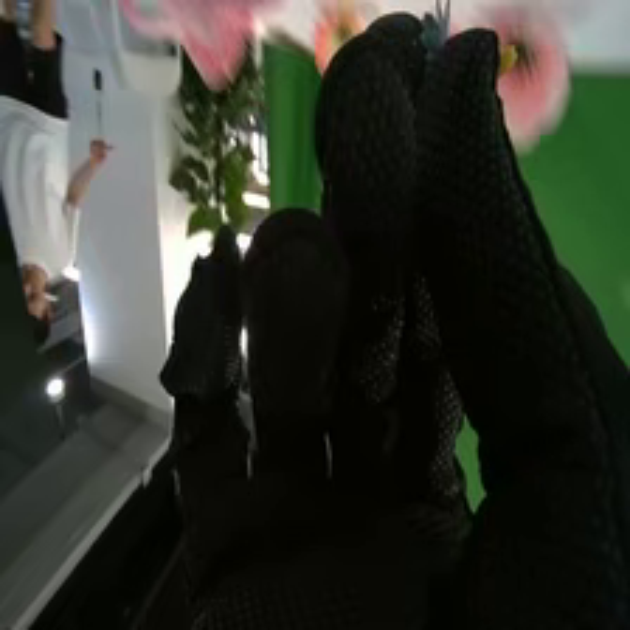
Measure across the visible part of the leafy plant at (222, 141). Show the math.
Physical size ≈ 59.4 cm
Edge pixels: (181, 138), (249, 144)
Size in the image = √((249 − 181)² + (144 − 138)²) = 68 px
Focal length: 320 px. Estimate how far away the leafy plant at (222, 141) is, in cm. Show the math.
Depth = focal length × physical size / size in the image = 320 × 59.4 / 68 = 279.5 cm
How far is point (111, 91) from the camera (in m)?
2.524
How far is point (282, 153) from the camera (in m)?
1.300
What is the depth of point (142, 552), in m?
2.759
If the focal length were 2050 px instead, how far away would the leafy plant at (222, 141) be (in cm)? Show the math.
Depth = focal length × physical size / size in the image = 2050 × 59.4 / 68 = 1790.7 cm
